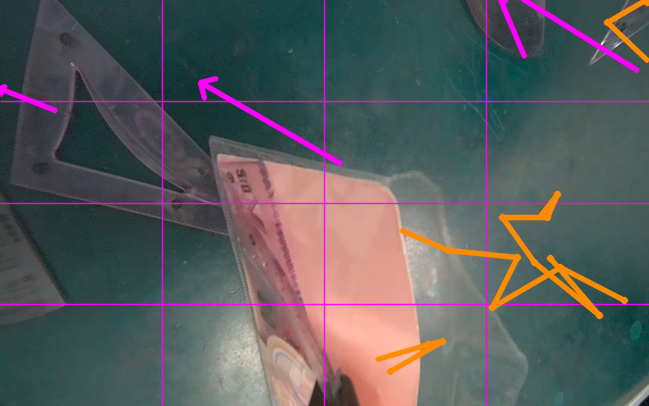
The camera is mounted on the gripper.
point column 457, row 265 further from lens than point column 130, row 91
yes
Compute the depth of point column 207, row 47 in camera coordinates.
0.13 m
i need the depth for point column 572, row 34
0.18 m
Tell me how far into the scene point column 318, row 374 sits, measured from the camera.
0.08 m
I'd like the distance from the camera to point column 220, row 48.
0.13 m
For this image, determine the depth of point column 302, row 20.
0.14 m
